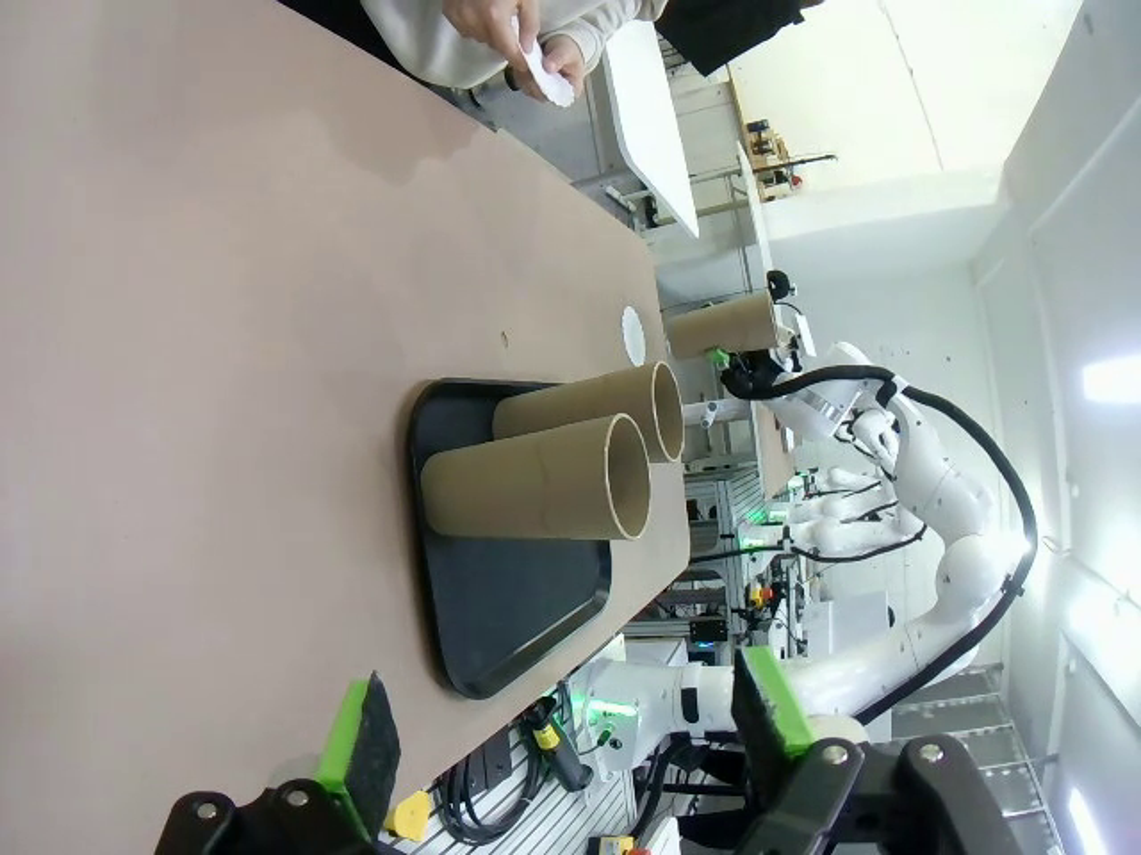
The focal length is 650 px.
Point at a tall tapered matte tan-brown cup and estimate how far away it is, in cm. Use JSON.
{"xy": [573, 481], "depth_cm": 41.0}
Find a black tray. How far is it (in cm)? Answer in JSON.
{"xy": [505, 597], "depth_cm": 57.0}
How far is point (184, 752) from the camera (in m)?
0.267
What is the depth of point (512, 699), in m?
0.555
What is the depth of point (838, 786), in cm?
7.6
